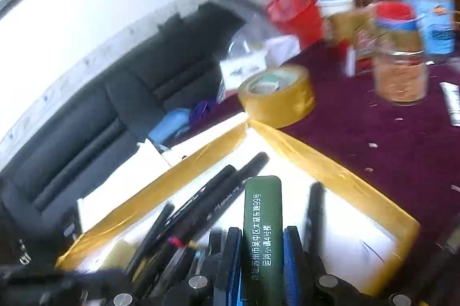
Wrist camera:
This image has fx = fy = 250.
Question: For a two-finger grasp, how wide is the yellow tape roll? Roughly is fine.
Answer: 10cm

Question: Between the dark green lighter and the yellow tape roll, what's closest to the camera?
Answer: The dark green lighter

